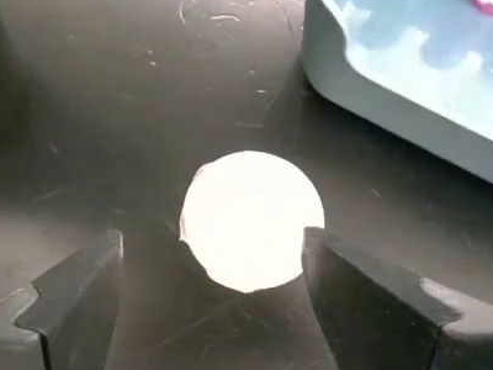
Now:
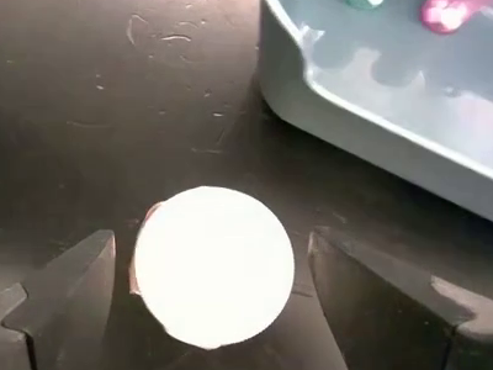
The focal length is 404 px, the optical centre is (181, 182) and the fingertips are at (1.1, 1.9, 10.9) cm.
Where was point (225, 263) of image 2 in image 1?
[262, 217]
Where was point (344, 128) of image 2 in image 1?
[384, 106]
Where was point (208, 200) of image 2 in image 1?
[250, 166]
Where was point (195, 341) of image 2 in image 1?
[232, 285]
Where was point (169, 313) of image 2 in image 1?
[211, 258]
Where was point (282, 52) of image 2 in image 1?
[325, 31]
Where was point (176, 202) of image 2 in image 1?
[221, 163]
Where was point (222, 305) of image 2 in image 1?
[257, 254]
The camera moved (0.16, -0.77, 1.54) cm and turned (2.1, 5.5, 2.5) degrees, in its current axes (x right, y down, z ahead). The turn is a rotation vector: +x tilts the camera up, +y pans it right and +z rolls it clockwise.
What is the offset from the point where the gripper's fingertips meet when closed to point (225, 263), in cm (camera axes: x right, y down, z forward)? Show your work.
In image 1: (262, 217)
Lens distortion: small
With the camera's turn undone = (262, 217) rotated by (-2.1, -5.5, -2.5) degrees = (224, 229)
Shift in y = 229 − 263 = -34 px
Pixels from centre = 229 − 182 = 47 px
Depth = (focal length × move down − pixels from centre × move ahead) / shift = (404 × (-0.77) − 47 × 1.54) / (-34) = (-311.08 − 72.38) / (-34) = -383.46 / (-34) = 11.3 cm
Right of the camera = (x − centre x) × depth / focal length = (225 − 181) × 11.3 / 404 = 1.2 cm
Down from the camera = (y − centre y) × depth / focal length = (263 − 182) × 11.3 / 404 = 2.3 cm
From the fingertips = (right, down, depth) − fingertips = (1.2, 2.3, 11.3) − (1.1, 1.9, 10.9) = (0.1, 0.4, 0.4) cm
Would the fingertips close on that exact spot? yes
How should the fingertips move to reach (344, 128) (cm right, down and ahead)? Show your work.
In image 1: (384, 106)
Lens distortion: small, but the parallax is too slight for a reliable depth
Depth by eye ≈ 16.2 cm
Right of the camera = (x − centre x) × depth / focal length = (344 − 181) × 16.2 / 404 = 6.5 cm
Down from the camera = (y − centre y) × depth / focal length = (128 − 182) × 16.2 / 404 = -2.2 cm
From the fingertips = (right, down, depth) − fingertips = (6.5, -2.2, 16.2) − (1.1, 1.9, 10.9) = (5.4, -4.1, 5.3) cm
Would the fingertips close on that exact spot? no
